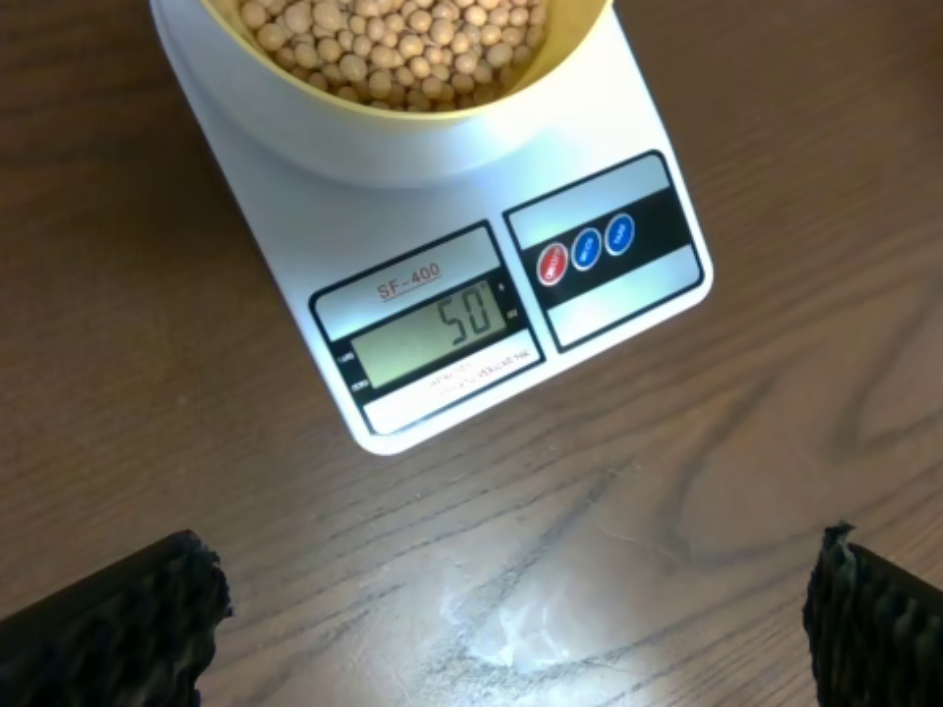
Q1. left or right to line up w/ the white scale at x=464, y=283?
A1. Left.

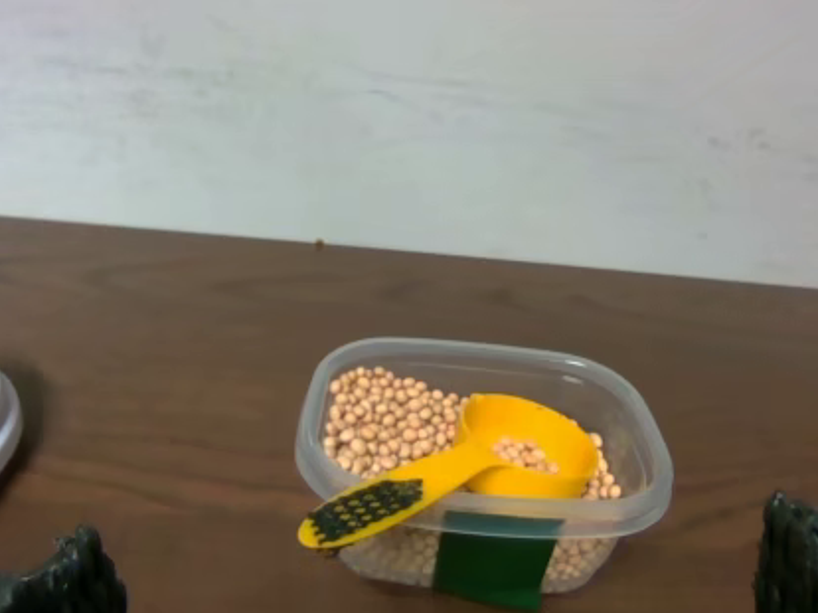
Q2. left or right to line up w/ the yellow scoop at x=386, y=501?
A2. Left.

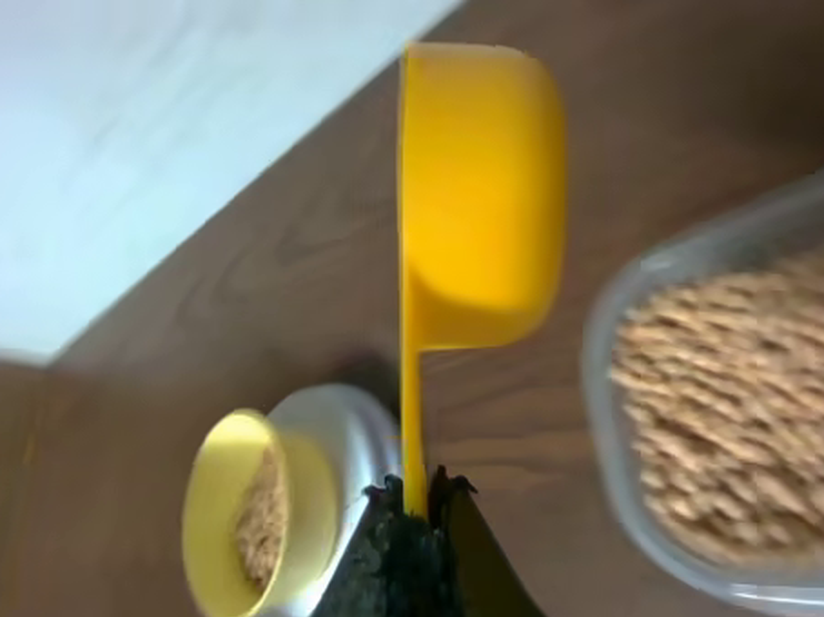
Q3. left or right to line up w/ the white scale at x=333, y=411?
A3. Left.

